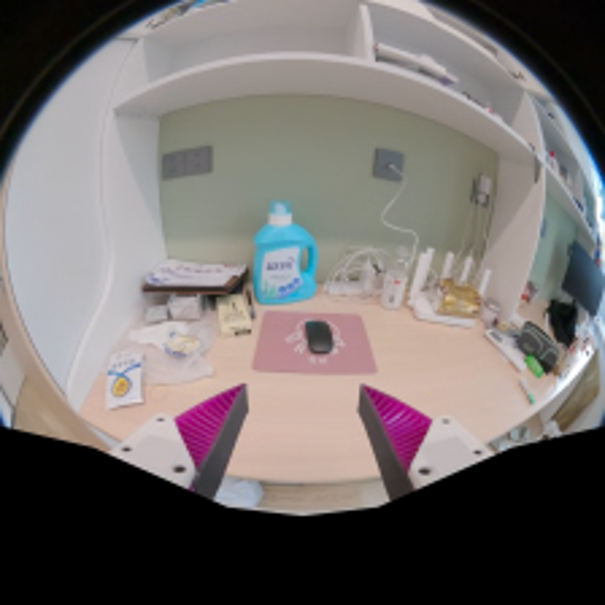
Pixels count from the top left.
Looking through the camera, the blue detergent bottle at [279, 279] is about 62 cm away.
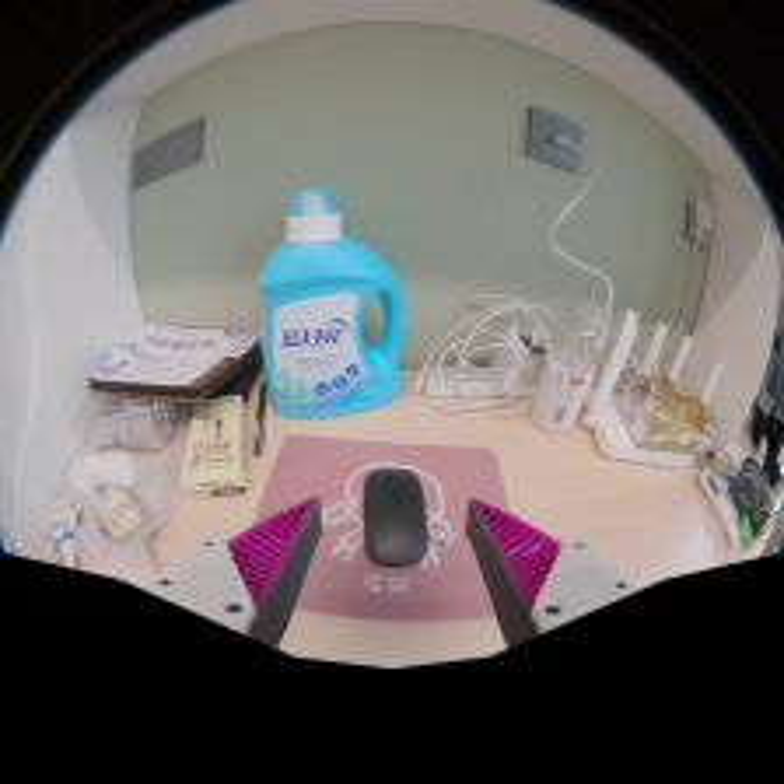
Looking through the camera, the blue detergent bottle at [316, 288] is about 30 cm away.
